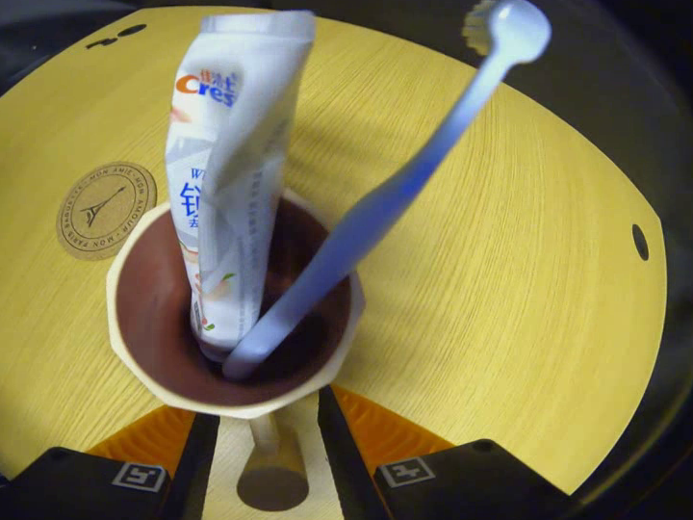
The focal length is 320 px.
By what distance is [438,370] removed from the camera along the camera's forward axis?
17.9cm

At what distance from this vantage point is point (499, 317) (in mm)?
198

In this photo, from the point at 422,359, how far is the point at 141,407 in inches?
6.88

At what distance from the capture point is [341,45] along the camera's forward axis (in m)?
0.285

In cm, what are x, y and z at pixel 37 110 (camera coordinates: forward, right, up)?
(19.7, -37.2, 22.9)

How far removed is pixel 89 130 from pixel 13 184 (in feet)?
0.347

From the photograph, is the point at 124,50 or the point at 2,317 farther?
the point at 124,50

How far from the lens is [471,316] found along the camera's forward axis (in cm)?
19.4

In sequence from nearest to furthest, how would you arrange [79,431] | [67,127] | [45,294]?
[79,431] < [45,294] < [67,127]

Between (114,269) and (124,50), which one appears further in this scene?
(124,50)

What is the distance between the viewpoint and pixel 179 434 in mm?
86

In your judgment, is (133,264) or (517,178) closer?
(133,264)

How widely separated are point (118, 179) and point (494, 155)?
1.062 ft

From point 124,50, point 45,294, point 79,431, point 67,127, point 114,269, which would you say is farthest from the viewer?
point 124,50

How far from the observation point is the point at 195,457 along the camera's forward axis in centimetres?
7.5

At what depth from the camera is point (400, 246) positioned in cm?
20.1

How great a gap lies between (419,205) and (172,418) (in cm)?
20.4

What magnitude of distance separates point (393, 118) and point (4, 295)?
373 mm

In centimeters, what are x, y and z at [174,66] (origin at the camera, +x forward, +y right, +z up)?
(24.3, -17.1, 24.9)

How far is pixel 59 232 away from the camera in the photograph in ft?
0.525

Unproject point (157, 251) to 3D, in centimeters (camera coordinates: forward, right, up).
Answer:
(9.3, -6.5, 0.3)

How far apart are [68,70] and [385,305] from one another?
548mm

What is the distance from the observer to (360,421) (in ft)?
0.365
